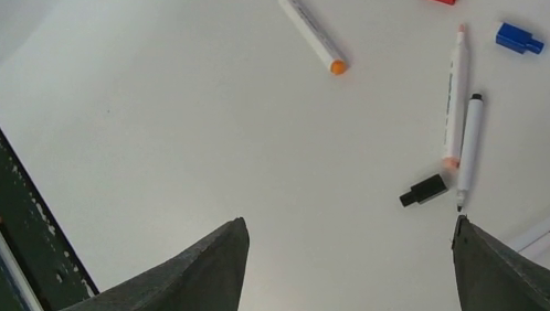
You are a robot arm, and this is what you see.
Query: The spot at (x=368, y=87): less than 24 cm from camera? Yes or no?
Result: no
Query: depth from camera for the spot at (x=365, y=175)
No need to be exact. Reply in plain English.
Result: Its depth is about 36 cm.
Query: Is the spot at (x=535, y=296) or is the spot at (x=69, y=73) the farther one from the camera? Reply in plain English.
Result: It's the spot at (x=69, y=73).
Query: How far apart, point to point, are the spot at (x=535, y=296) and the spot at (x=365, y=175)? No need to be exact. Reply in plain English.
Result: Somewhere around 27 cm.
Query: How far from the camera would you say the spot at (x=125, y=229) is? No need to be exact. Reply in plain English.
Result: About 44 cm.
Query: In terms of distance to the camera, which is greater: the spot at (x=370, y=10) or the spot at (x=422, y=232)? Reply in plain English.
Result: The spot at (x=370, y=10) lies farther out.
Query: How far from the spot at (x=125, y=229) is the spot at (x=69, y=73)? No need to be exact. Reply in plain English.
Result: The distance is about 18 cm.
